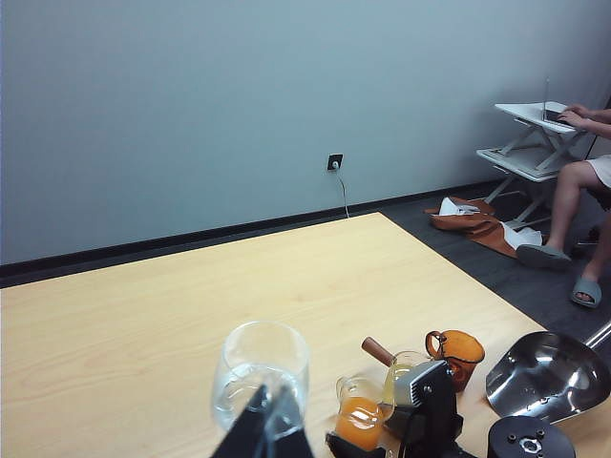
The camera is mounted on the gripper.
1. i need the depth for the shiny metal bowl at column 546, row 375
0.61 metres
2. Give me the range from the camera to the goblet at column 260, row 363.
0.35 metres
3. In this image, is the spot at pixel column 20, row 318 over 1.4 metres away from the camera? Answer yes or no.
no
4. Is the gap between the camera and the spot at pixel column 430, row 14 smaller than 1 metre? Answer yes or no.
no
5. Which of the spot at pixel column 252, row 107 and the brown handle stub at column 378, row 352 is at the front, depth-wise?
the brown handle stub at column 378, row 352
